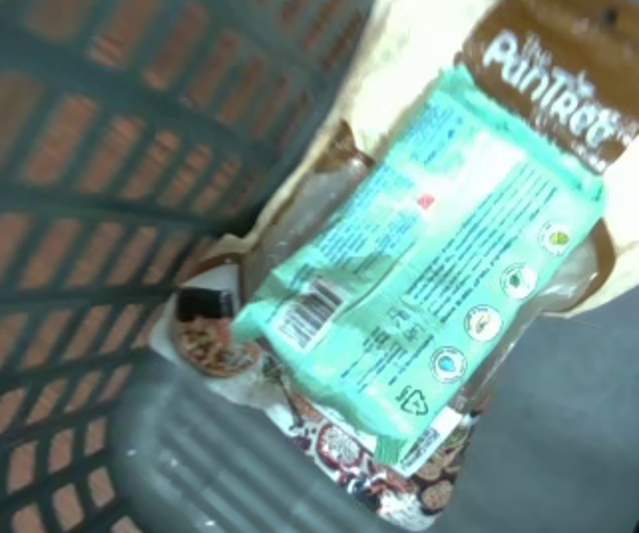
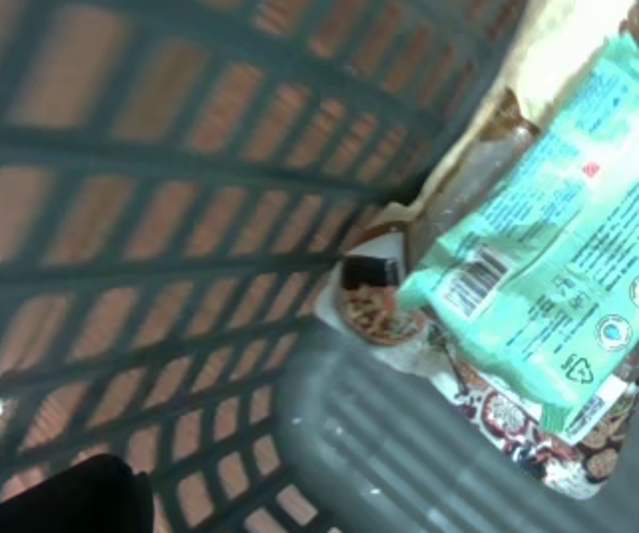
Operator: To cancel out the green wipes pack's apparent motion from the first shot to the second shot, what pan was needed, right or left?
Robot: right
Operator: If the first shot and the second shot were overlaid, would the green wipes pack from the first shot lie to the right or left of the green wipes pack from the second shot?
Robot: left
